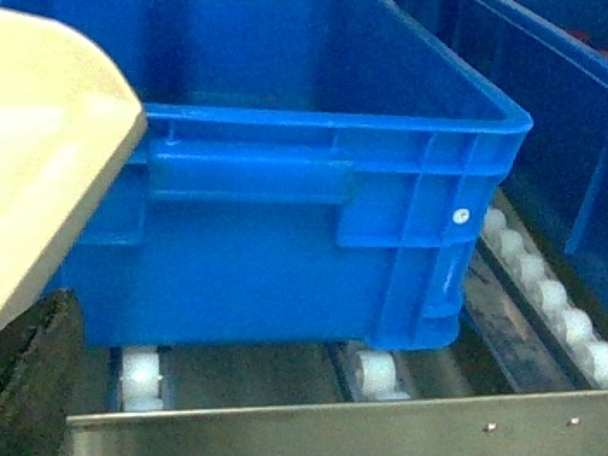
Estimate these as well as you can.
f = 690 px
Q: By how much should the gripper move forward to bring its tips level with the large blue ribbed crates near (259, 144), in cm? No need to be exact. Number only.
A: 23
Q: Looking at this frame, should the TCP go left to align with the large blue ribbed crates near (259, 144)?
A: Yes.
